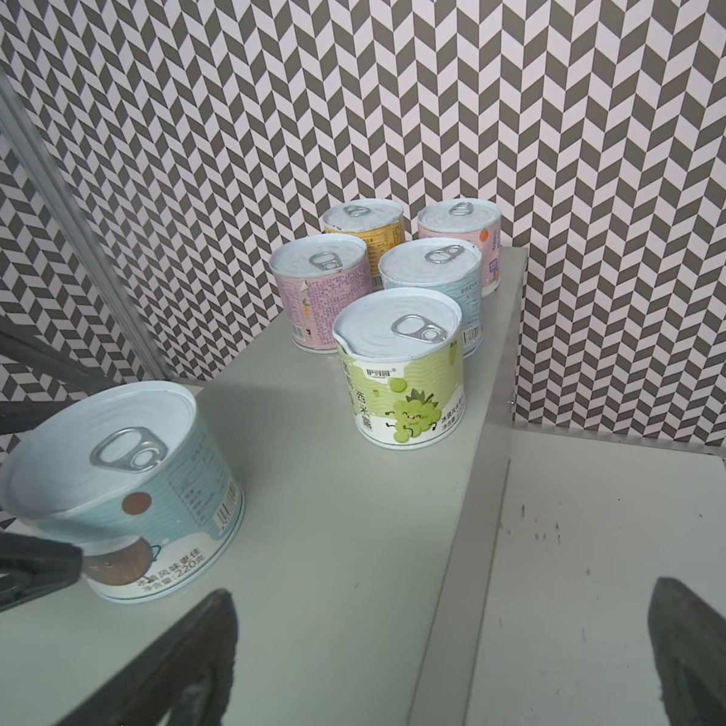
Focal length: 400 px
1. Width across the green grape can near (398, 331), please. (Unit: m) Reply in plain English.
The width across the green grape can near (398, 331) works out to 0.068 meters.
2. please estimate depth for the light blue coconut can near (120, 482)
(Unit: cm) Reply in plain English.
The z-distance from the camera to the light blue coconut can near (120, 482) is 16.5 centimeters.
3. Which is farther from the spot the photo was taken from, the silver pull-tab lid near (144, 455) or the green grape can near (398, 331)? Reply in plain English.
Between the green grape can near (398, 331) and the silver pull-tab lid near (144, 455), the one that lies farther from the camera is the green grape can.
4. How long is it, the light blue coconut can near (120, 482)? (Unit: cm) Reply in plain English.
In the real world, the longest dimension of the light blue coconut can near (120, 482) is about 9.6 centimeters.
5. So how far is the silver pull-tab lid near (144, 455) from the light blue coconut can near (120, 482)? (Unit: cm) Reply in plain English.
Straight-line distance, the silver pull-tab lid near (144, 455) to the light blue coconut can near (120, 482): 1.5 centimeters.
